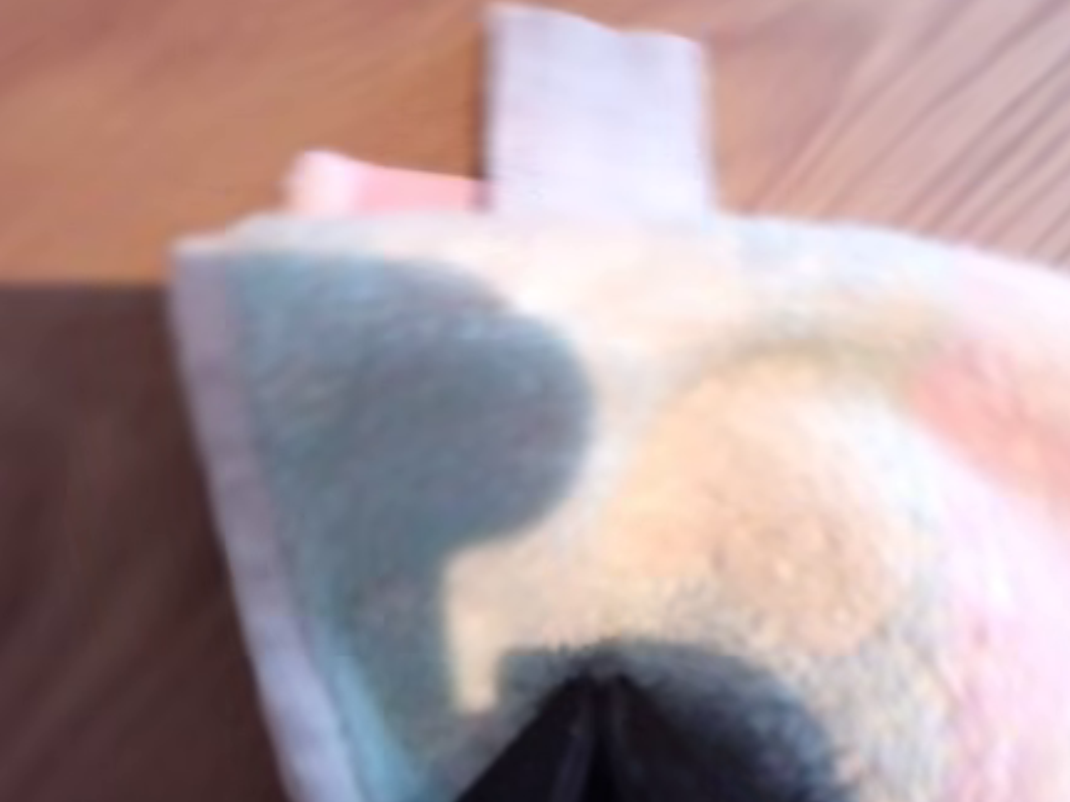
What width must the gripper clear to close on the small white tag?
Approximately 3.2 centimeters.

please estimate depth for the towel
Around 13.5 centimeters.

